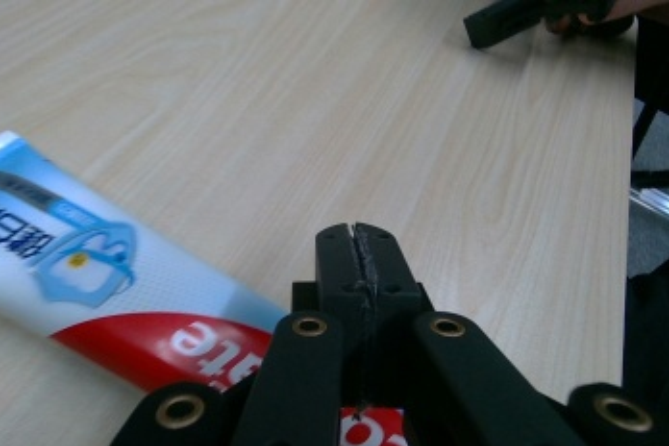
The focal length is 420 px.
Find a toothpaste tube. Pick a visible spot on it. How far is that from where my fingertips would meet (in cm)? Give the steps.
Where the fingertips would meet: pixel (353, 254), depth ≈ 11.2 cm
Toothpaste tube: pixel (22, 241), depth ≈ 12.5 cm
Forward = object depth − fingertip depth = 12.5 − 11.2 = 1.3 cm
Right of the fingertips ≈ -9.9 cm
Down from the fingertips ≈ -0.3 cm
Straight-line distance = √(forward² + right² + down²) = √(1.3² + (-9.9)² + (-0.3)²) = 10.0 cm
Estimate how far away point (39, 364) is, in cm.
12.7
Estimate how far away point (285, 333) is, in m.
0.07
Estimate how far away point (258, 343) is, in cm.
10.1
